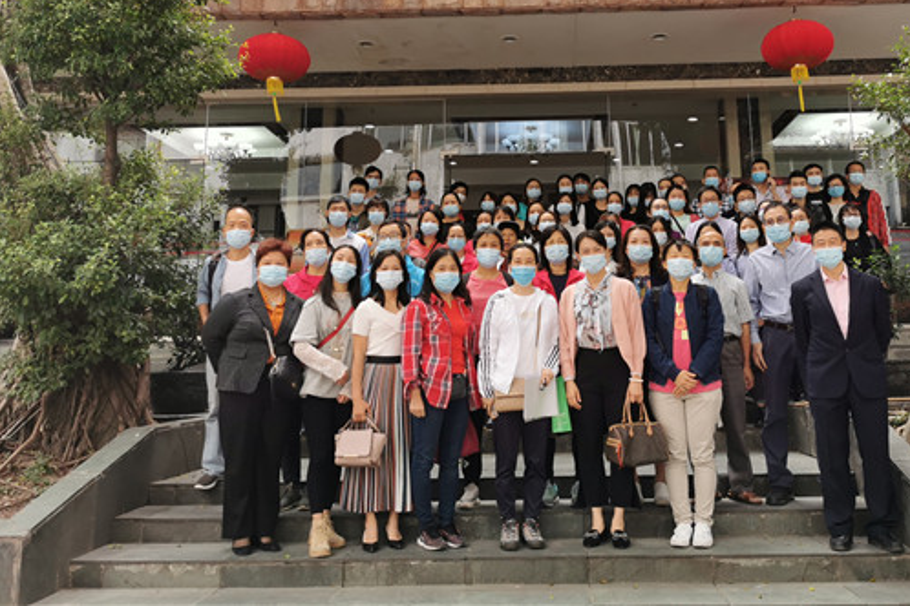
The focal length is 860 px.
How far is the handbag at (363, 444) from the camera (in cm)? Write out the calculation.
Endpoints: (334, 443), (385, 443)
Actual span ≈ 26.3 cm
Apparent span = 385 - 334 = 51 px
Depth = focal length × actual span / apparent span = 860 × 26.3 / 51 = 443.5 cm
